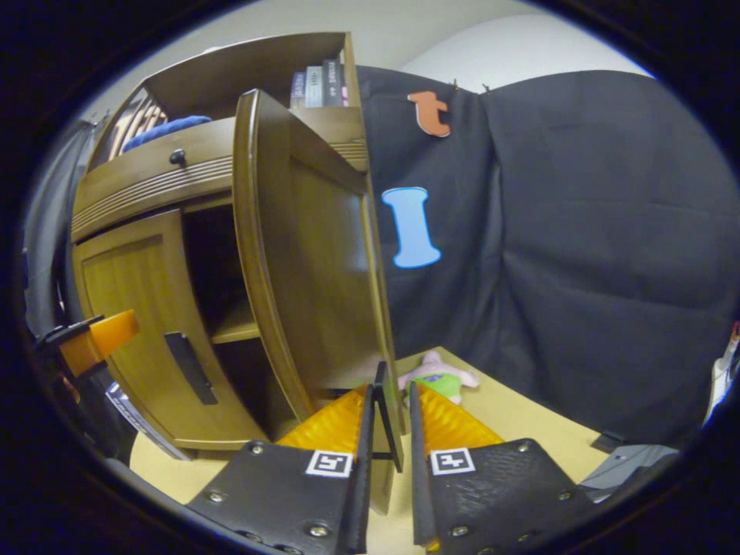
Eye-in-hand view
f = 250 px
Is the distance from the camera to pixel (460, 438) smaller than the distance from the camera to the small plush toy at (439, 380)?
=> Yes.
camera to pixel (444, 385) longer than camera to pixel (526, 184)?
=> No.
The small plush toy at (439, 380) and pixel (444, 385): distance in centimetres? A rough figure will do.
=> 2 cm.
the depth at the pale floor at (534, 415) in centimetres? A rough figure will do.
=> 40 cm.
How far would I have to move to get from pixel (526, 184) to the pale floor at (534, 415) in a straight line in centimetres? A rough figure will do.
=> 89 cm.
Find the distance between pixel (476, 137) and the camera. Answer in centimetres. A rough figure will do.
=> 84 cm.
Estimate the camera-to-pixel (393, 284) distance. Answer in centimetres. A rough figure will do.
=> 86 cm.
